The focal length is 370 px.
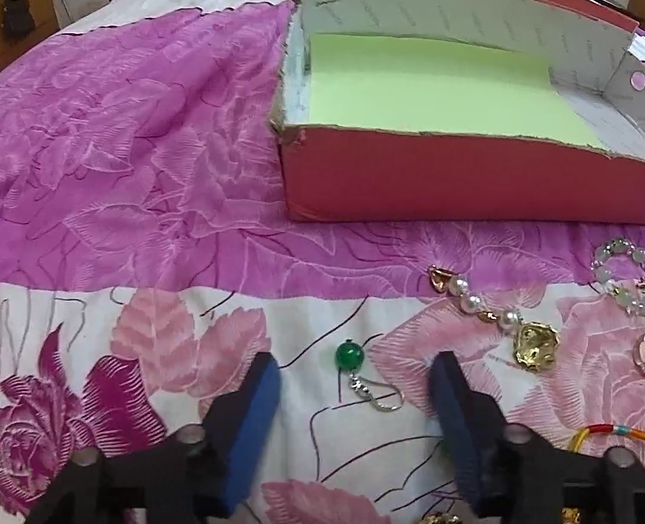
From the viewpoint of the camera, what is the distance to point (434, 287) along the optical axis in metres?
0.132

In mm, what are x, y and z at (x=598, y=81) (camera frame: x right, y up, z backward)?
(236, 162, -228)

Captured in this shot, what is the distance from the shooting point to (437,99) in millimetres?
214

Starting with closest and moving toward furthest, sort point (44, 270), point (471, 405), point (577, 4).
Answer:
1. point (471, 405)
2. point (44, 270)
3. point (577, 4)

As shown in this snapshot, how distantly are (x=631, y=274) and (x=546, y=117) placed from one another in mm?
129

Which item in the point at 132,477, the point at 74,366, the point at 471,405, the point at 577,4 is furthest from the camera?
the point at 577,4

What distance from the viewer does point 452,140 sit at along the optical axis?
0.376 ft

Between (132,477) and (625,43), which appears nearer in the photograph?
(132,477)

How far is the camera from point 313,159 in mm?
126

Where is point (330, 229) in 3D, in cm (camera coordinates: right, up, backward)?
(0.3, 1.3, -15.0)

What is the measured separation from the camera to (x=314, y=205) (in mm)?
145

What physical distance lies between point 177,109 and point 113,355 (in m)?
0.151

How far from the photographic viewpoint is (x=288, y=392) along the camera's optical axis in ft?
0.362

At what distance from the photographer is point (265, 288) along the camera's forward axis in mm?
133

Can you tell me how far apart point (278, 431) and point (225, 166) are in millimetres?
123

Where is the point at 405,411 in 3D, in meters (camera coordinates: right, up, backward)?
(0.025, -0.046, -0.106)

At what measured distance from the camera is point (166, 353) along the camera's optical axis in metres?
0.116

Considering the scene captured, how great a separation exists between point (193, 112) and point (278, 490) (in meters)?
0.200

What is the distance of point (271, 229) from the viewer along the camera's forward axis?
0.490 feet

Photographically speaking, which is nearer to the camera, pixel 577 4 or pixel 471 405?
pixel 471 405

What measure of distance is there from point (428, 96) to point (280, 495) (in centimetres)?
22.9

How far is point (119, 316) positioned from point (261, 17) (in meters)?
0.296

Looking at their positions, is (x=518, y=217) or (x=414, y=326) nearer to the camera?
(x=414, y=326)
